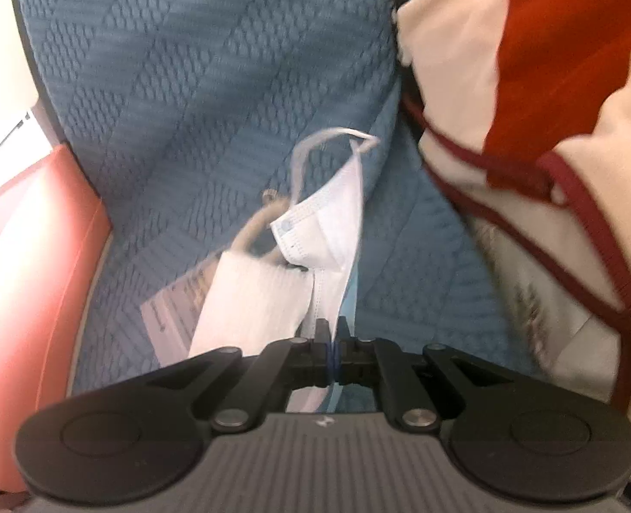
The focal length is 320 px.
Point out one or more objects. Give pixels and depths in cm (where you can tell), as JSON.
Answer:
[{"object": "blue quilted cover", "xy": [201, 90], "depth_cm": 26.1}, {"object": "face mask", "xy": [326, 224]}]

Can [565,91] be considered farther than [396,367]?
Yes

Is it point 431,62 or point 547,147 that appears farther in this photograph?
point 431,62

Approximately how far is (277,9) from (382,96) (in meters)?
0.135

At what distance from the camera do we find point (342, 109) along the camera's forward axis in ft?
0.948

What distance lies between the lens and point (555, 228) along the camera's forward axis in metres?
0.128

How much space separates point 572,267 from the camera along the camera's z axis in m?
0.117

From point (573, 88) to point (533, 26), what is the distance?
43 millimetres

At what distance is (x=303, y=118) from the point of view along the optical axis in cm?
29.0

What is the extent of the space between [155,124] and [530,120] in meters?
0.316

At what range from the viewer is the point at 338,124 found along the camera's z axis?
0.963 feet

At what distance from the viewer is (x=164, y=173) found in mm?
314

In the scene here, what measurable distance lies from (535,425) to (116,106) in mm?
375

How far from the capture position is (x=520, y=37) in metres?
0.116

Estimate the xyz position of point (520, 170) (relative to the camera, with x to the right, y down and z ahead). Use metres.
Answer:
(0.108, -0.045, 0.141)

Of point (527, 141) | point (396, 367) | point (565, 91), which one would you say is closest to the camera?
point (396, 367)

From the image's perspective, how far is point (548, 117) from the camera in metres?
0.116

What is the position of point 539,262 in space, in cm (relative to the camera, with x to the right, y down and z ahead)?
(12.4, 0.4, 14.7)
